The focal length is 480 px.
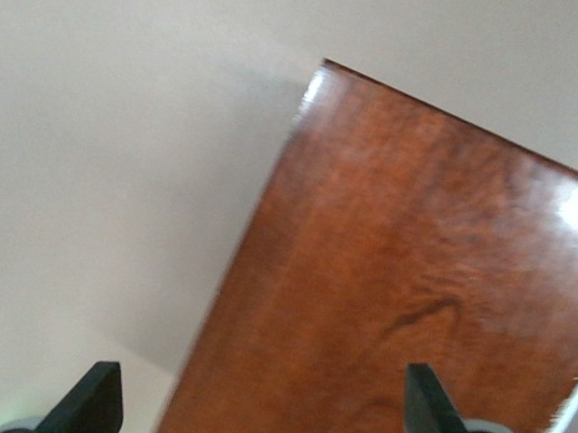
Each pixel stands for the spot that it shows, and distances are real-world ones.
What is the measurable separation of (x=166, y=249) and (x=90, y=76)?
23.6 centimetres

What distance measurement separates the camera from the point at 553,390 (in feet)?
1.085

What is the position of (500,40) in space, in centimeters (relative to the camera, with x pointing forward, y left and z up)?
(50.4, -22.4, 18.7)

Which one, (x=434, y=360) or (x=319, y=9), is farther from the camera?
(x=319, y=9)

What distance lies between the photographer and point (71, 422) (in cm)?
12.1

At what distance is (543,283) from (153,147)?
0.450 m

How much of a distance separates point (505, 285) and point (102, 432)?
0.277 metres

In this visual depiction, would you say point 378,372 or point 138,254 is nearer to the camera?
point 378,372

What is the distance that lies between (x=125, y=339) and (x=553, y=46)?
607 mm

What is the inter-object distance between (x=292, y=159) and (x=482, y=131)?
133mm

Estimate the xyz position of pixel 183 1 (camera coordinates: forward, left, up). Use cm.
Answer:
(56.6, 12.5, 25.5)

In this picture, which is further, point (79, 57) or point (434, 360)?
point (79, 57)

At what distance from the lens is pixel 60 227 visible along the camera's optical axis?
2.059 feet

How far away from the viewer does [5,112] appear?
627 millimetres

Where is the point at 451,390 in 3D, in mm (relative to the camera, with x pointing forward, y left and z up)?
(344, -116, -124)

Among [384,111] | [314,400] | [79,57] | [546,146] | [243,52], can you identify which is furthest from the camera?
[79,57]

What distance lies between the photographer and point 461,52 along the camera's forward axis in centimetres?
51.3

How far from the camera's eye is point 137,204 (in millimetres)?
603

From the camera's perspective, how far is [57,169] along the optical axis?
0.620 m

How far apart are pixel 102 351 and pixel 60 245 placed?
14.9 cm

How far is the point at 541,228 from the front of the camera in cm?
32.1

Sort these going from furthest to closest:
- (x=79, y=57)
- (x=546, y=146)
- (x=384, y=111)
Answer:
(x=79, y=57)
(x=546, y=146)
(x=384, y=111)

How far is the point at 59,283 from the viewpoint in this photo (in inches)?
25.06
